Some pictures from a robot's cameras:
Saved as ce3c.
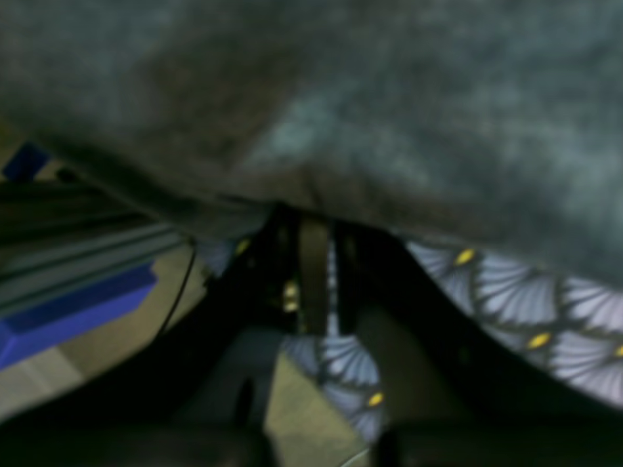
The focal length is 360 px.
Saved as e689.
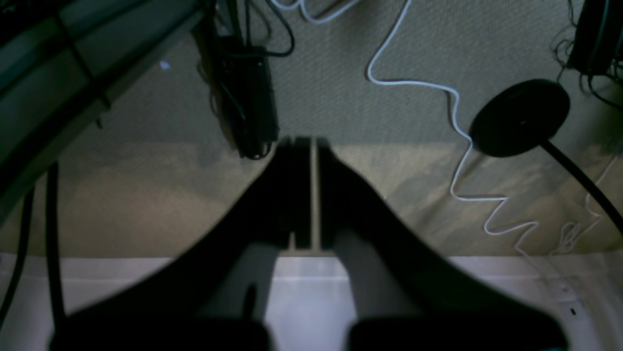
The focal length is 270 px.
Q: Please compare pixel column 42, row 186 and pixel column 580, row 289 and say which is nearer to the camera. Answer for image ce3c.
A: pixel column 580, row 289
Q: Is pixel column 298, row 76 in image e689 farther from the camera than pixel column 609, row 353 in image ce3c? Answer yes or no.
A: yes
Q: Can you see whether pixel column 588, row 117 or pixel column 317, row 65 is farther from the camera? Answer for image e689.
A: pixel column 588, row 117
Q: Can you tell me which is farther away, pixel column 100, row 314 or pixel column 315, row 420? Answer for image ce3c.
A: pixel column 315, row 420
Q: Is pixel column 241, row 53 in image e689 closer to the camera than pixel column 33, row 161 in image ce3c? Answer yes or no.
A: no
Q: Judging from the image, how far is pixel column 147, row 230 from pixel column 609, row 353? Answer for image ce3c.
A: 11.4 in
